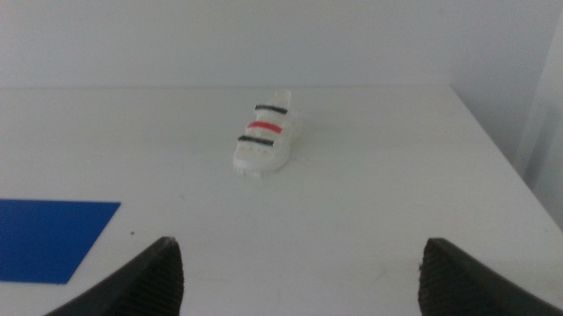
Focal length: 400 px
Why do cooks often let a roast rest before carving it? Resting helps the meat hold on to its juices when it is cut.
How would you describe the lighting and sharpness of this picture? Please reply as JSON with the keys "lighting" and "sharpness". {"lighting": "dim and even", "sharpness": "slightly soft"}
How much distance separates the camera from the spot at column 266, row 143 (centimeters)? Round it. Roughly 43 centimeters.
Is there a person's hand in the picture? No, there isn't.
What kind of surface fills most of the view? A plain, pale grey flat surface
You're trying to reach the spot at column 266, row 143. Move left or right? Left, judging by the image.
